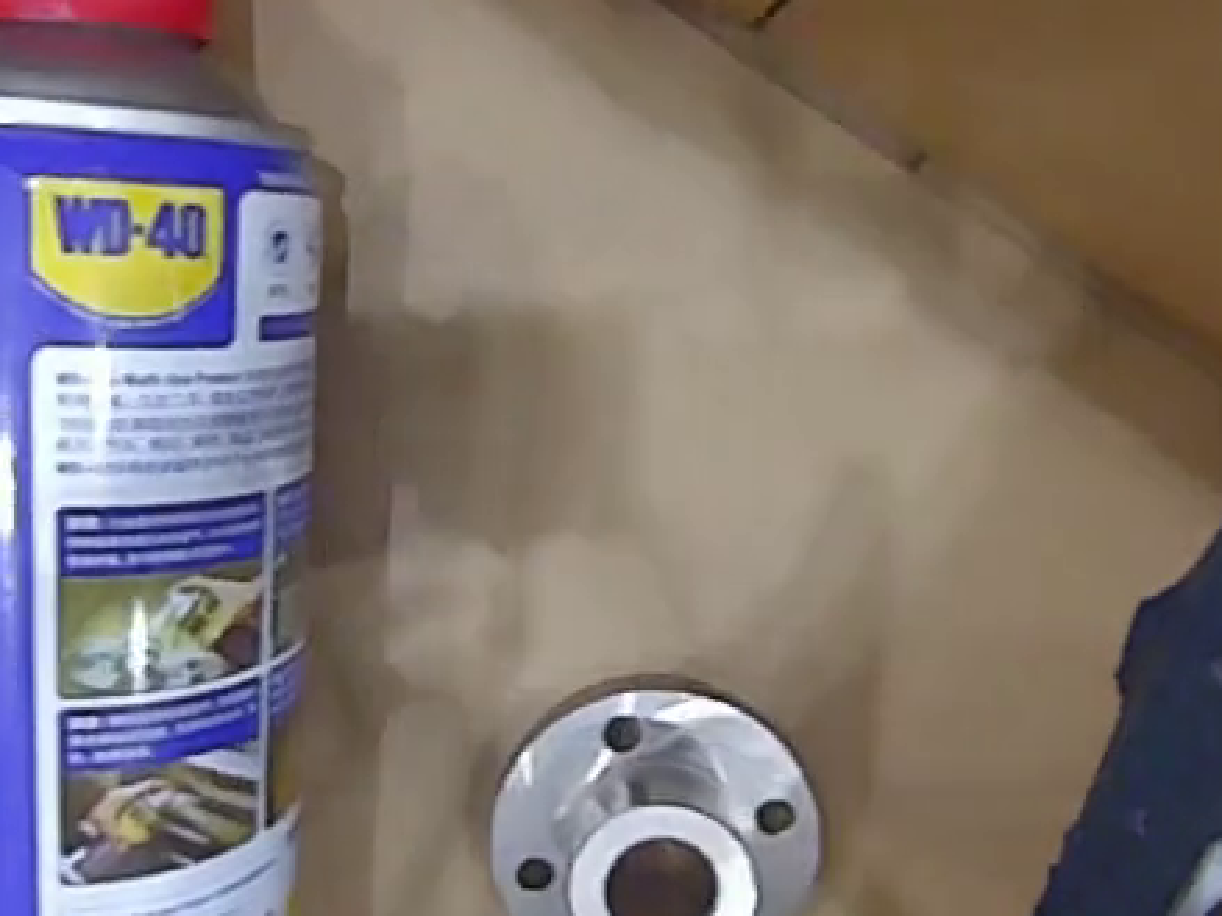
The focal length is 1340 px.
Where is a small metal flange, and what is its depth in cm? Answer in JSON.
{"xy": [652, 845], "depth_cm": 21.6}
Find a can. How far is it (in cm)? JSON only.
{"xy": [70, 251], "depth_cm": 14.8}
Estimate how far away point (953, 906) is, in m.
0.234
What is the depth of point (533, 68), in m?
0.203
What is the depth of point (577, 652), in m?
0.225
